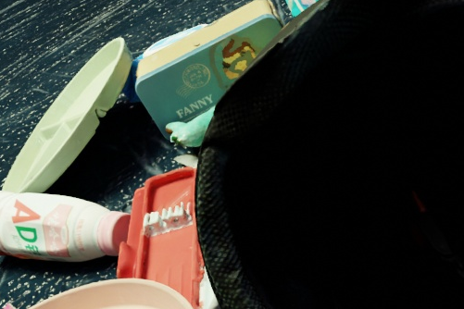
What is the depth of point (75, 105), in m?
0.959
